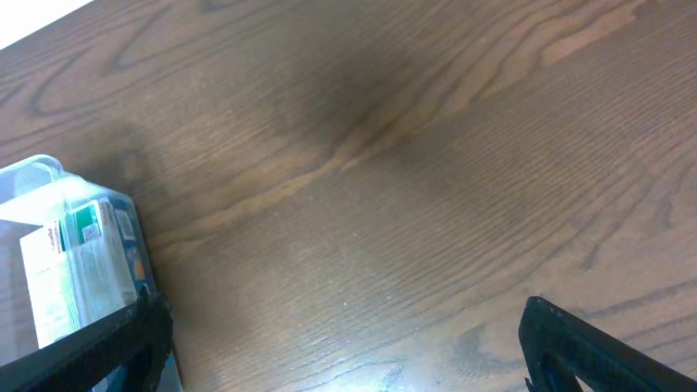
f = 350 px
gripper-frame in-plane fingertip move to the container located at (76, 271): 23.4 centimeters to the left, then 11.5 centimeters down.
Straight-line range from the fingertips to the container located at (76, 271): 31.3 centimeters.
